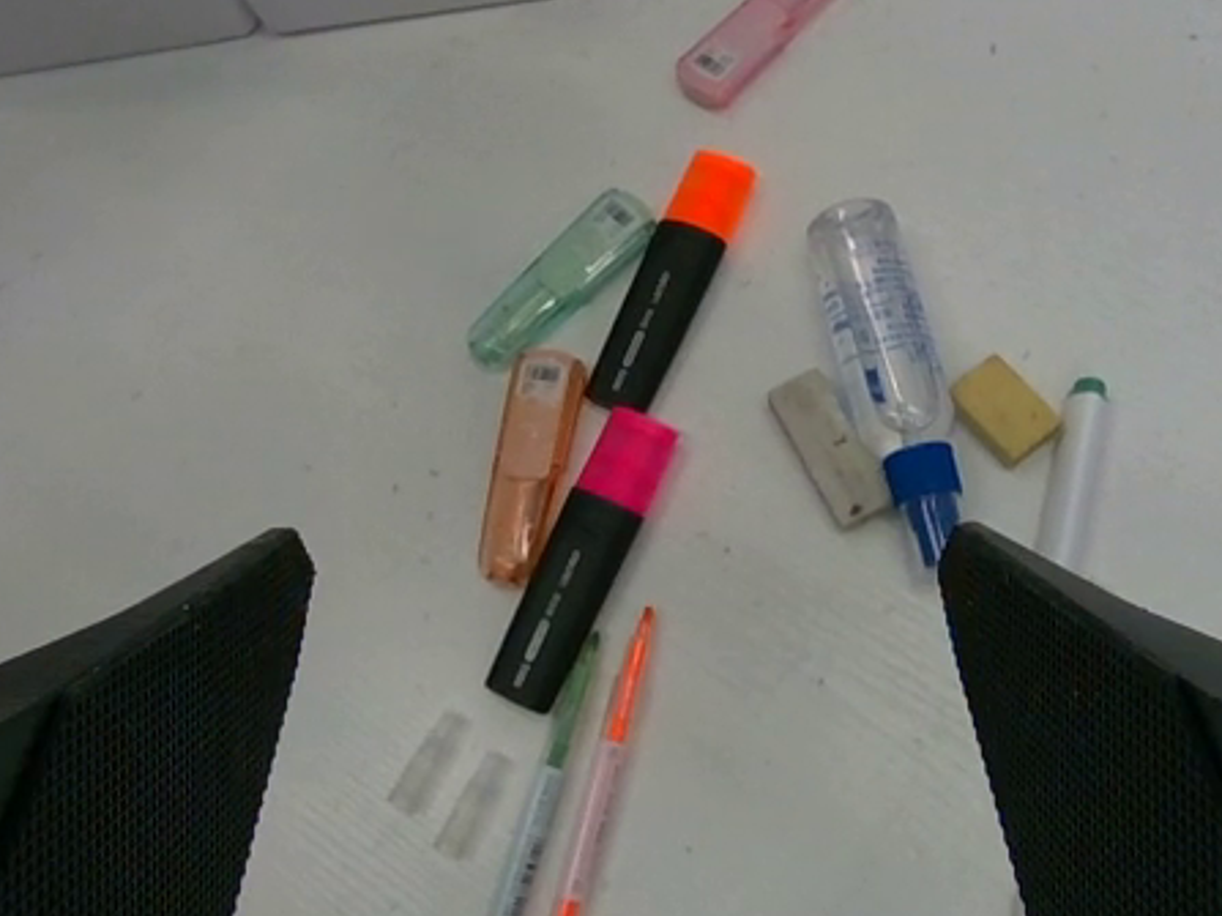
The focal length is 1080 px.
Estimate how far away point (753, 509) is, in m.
0.367
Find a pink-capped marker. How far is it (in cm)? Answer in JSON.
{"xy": [755, 31], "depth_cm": 42.6}
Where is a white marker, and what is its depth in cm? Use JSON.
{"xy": [1064, 523], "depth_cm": 34.0}
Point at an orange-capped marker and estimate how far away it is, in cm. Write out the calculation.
Position in the image: (706, 209)
Edges: (610, 406), (732, 155)
Size in pixels = sqrt((732 - 610)^2 + (406 - 155)^2) = 279 px
Actual size: about 10.6 cm
Depth = focal length * actual size / size in pixels = 1080 * 10.6 / 279 = 41.0 cm
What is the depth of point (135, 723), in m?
0.100
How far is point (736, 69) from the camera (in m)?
0.420
